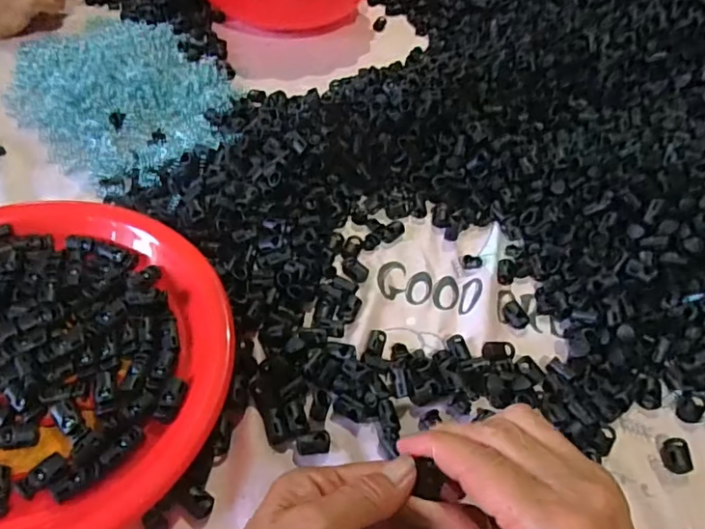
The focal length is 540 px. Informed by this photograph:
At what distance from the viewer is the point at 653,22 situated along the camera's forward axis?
1.929ft

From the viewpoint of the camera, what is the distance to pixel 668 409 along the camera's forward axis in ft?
1.24

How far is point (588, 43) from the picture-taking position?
0.59 m

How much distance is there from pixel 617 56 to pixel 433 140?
0.23m

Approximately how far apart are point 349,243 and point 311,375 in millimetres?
128

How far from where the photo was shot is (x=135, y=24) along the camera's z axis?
573 millimetres

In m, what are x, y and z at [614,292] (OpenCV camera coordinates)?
(0.183, 0.021, 0.409)

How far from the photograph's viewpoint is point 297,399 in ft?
1.09

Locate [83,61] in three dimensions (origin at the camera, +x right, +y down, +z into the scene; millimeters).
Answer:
(-264, -197, 513)

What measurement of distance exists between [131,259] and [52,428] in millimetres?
131

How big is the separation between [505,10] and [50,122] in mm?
497

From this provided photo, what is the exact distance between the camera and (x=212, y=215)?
40.1cm

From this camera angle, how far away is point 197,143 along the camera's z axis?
0.45 m

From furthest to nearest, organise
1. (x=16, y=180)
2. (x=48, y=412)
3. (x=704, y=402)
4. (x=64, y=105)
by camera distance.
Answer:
1. (x=64, y=105)
2. (x=16, y=180)
3. (x=704, y=402)
4. (x=48, y=412)

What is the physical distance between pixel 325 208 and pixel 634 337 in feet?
0.78

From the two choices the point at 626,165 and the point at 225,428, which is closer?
the point at 225,428

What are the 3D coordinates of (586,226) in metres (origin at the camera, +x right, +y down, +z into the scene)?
(0.178, -0.028, 0.448)

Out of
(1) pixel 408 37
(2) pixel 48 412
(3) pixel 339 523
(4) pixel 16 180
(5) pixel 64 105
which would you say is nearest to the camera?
(3) pixel 339 523

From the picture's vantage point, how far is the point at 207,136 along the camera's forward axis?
1.540 ft

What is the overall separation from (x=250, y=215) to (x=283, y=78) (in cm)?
23.8

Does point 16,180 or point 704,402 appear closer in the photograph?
point 704,402

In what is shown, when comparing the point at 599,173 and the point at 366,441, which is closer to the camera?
the point at 366,441

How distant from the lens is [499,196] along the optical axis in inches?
18.49
